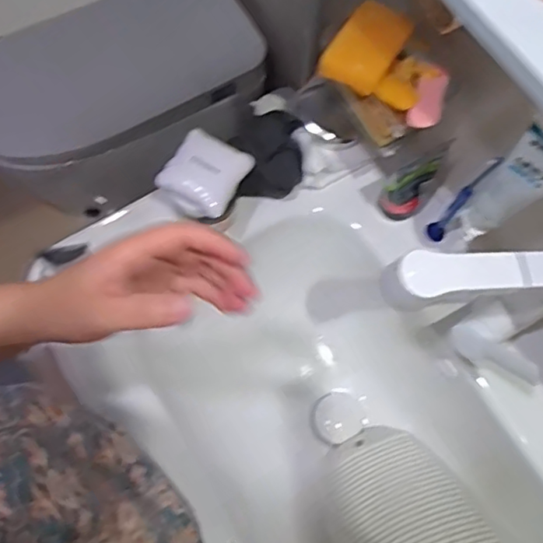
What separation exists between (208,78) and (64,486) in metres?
1.03

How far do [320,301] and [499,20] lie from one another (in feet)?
1.46

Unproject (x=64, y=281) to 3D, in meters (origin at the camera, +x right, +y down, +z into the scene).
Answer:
(-0.128, 0.006, 0.348)

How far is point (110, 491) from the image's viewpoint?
380mm

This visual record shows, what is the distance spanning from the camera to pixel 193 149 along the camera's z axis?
60.9 centimetres

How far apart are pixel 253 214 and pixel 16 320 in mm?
404

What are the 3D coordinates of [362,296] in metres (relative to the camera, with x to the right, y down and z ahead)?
(0.122, 0.033, 0.775)

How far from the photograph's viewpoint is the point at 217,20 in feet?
3.56

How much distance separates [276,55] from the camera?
4.005 ft

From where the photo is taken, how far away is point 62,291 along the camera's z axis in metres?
0.34

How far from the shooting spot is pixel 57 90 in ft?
3.70

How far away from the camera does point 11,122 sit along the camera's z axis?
117.7cm

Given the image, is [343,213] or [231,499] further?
[343,213]

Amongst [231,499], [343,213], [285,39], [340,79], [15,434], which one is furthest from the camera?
[285,39]

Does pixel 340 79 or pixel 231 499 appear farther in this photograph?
pixel 231 499

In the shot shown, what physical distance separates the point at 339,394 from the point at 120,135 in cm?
76.4

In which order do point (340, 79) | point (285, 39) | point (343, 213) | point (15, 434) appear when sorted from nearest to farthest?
point (15, 434)
point (340, 79)
point (343, 213)
point (285, 39)

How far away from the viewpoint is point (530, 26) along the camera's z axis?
40.2 centimetres

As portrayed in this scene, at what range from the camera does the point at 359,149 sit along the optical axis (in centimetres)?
73.6

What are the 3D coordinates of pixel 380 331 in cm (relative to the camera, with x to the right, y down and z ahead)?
(14.6, 8.1, 78.1)

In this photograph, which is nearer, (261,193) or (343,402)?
(261,193)

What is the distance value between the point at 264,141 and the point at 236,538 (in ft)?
1.47

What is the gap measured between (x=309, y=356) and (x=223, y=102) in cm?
73.4
